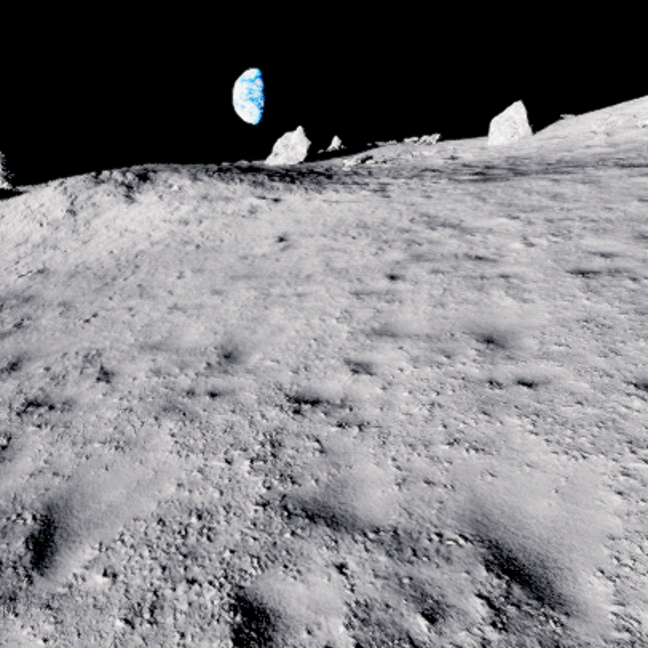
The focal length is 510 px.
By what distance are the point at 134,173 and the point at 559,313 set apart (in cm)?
3001

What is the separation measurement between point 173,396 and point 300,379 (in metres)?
1.80

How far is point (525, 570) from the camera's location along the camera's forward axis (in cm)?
343

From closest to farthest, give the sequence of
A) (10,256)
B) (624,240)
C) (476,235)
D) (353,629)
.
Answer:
(353,629) → (624,240) → (476,235) → (10,256)

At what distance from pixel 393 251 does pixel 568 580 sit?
10.3 meters

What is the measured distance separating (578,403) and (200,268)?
37.5 ft

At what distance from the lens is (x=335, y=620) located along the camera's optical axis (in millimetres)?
3320

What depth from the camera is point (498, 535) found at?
149 inches

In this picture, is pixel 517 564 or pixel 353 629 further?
pixel 517 564

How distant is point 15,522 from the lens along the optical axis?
501cm

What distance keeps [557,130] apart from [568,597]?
35.5m

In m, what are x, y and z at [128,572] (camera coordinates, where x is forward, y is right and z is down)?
(4.10, -1.60, 2.05)

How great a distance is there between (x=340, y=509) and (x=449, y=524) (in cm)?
97

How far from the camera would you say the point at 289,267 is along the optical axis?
519 inches

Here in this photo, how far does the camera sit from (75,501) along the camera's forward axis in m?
5.18

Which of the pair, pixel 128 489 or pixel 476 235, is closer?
pixel 128 489

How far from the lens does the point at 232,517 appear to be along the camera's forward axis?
4543 mm

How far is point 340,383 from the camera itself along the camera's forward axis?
6781mm

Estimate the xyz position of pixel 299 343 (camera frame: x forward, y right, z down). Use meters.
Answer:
(8.35, -0.38, 0.36)

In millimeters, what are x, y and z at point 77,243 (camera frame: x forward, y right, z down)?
(21744, -9710, -3035)

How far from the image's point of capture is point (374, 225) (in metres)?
16.2

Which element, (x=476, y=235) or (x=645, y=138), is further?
(x=645, y=138)

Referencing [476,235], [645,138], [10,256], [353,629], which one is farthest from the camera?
[645,138]
